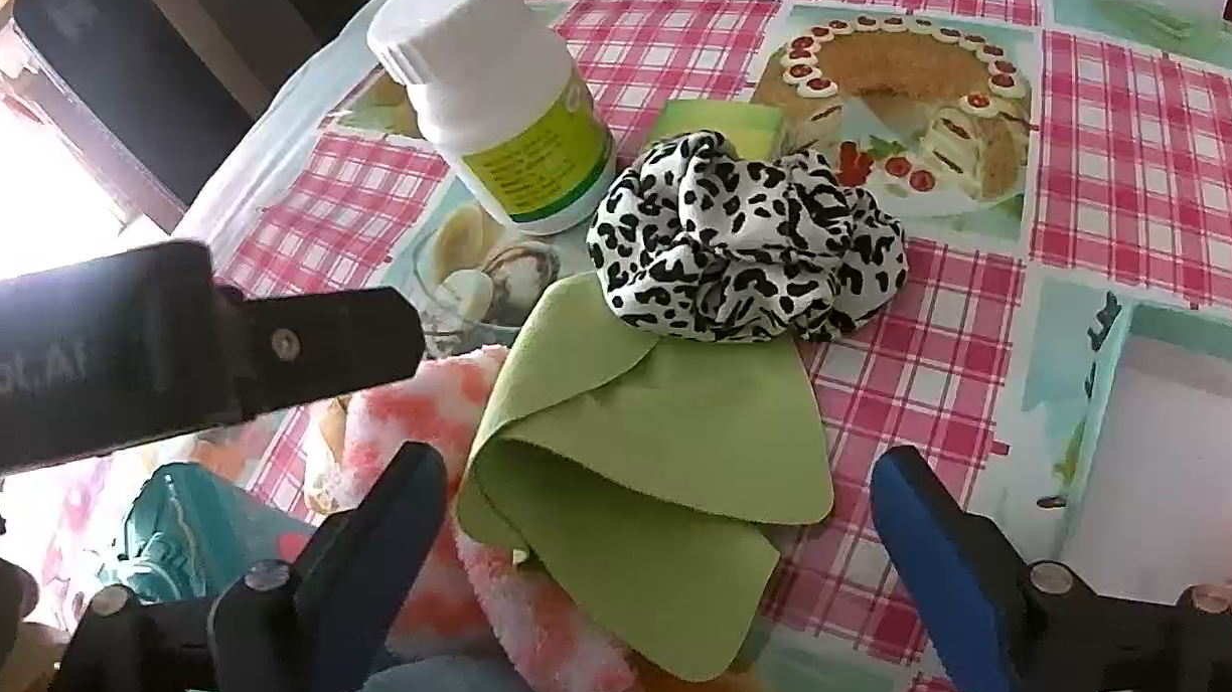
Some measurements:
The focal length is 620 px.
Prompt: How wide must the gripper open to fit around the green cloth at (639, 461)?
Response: About 7.0cm.

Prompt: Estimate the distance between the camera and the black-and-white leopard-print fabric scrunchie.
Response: About 15.1cm.

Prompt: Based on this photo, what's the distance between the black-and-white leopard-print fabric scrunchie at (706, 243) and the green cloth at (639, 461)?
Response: About 5.5cm.

